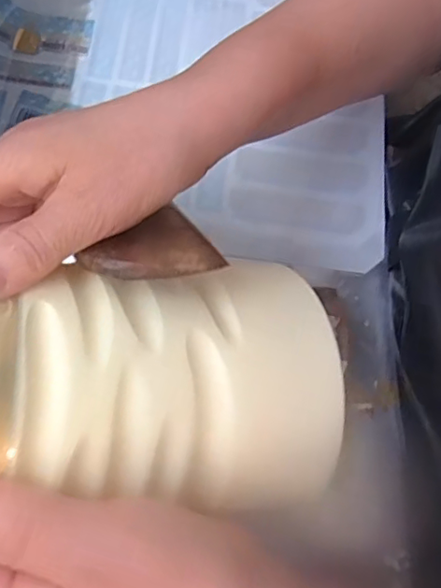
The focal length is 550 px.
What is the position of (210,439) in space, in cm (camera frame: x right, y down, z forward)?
(-0.5, 5.2, 23.1)

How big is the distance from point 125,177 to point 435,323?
16.7 cm

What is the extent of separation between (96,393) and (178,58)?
0.887 ft

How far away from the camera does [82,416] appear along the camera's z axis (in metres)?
0.22

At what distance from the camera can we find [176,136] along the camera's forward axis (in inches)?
8.25

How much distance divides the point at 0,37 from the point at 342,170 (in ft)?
0.89

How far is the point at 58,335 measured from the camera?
0.22 meters

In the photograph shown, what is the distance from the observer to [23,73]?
0.37m

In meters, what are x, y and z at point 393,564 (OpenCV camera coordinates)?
(0.100, 0.150, 0.380)

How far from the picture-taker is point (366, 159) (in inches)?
15.48

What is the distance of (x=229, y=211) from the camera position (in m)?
0.38

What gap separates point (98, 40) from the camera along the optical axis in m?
0.38

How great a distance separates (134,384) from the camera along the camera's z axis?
225 millimetres

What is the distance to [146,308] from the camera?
23.2 centimetres

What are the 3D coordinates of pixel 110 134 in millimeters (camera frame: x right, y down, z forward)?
(-43, -64, 204)
